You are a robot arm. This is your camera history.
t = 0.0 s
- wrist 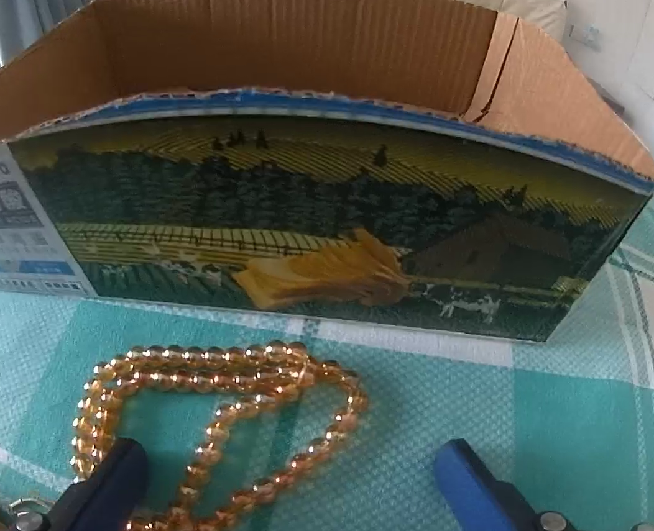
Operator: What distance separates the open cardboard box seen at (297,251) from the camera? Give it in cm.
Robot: approximately 11.5 centimetres
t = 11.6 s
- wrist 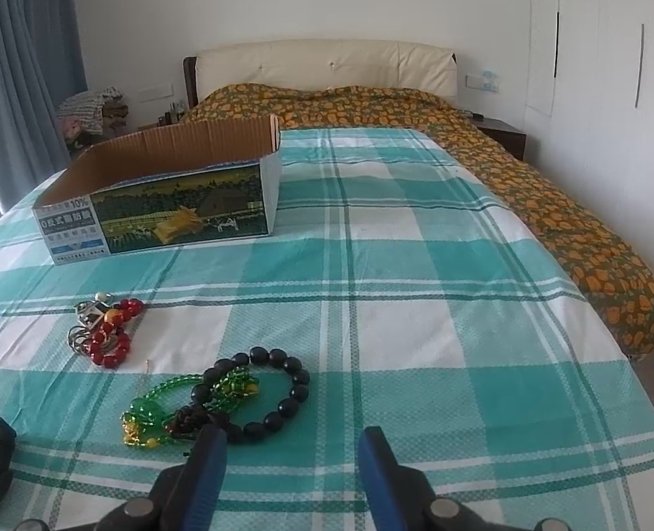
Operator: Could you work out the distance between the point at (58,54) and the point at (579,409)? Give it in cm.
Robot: approximately 298.2 centimetres
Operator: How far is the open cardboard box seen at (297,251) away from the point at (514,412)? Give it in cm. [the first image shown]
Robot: approximately 9.8 centimetres
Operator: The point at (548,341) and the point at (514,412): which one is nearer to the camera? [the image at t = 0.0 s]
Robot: the point at (514,412)
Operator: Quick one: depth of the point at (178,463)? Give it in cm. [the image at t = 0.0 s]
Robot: approximately 10.2 centimetres
